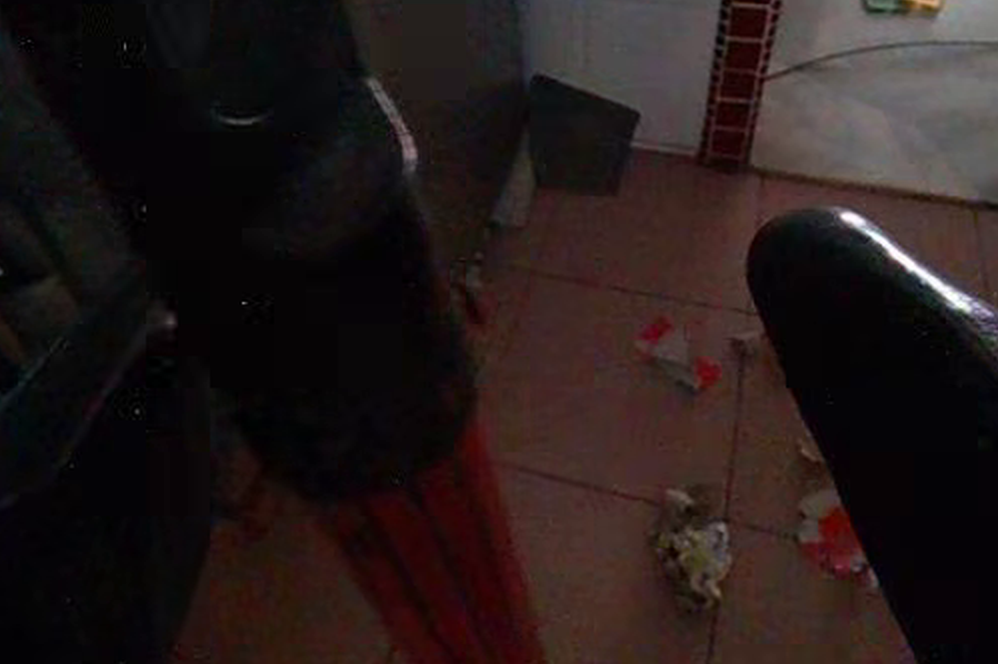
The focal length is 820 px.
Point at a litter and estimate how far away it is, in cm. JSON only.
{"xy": [691, 543], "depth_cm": 80.3}
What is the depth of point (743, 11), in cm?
104.4
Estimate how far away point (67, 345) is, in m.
0.074
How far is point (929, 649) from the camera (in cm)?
7.0
